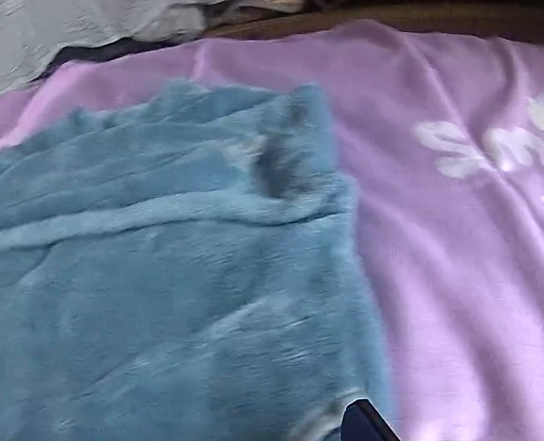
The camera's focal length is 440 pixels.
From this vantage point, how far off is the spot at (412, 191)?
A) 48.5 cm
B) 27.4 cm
B) 27.4 cm

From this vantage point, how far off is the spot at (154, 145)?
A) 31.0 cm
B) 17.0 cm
A) 31.0 cm

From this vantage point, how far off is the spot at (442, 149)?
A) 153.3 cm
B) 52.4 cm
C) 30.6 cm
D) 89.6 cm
C) 30.6 cm

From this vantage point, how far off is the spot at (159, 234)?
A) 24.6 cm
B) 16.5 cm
A) 24.6 cm

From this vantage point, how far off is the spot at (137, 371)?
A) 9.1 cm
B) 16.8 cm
B) 16.8 cm

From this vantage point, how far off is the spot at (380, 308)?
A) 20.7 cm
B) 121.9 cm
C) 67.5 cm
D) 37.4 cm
A) 20.7 cm

